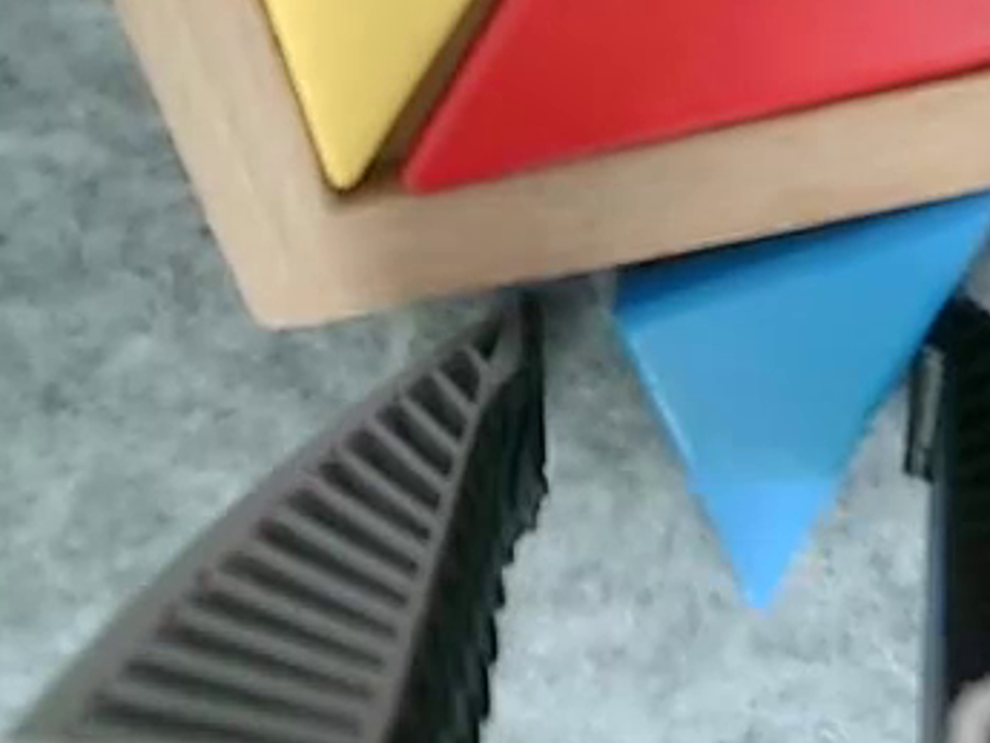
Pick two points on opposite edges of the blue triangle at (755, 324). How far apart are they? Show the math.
Real size: about 2.4 cm
Edge pixels: (654, 265), (881, 399)
Size in the image = sqrt((881 - 654)^2 + (399 - 265)^2) = 264 px
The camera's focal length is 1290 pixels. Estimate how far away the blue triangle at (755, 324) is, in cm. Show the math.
Distance from the camera = focal length * real size / size in the image = 1290 * 2.4 / 264 = 11.7 cm
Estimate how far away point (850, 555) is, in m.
0.135
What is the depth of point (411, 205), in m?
0.107
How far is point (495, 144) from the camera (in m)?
0.104
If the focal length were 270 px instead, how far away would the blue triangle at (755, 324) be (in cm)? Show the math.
Distance from the camera = focal length * real size / size in the image = 270 * 2.4 / 264 = 2.5 cm
